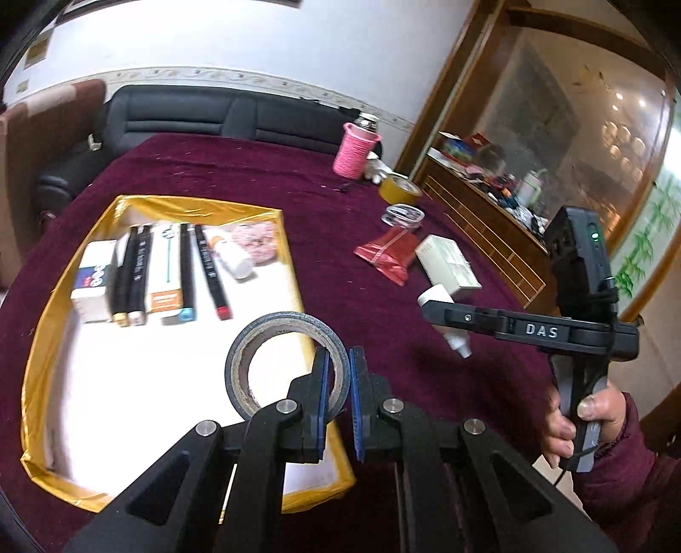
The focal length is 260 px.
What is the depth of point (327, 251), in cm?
36.8
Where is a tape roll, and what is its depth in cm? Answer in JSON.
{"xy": [396, 189], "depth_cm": 60.9}
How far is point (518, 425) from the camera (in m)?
0.244
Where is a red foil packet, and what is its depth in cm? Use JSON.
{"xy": [391, 254], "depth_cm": 38.5}
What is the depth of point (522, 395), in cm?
28.6
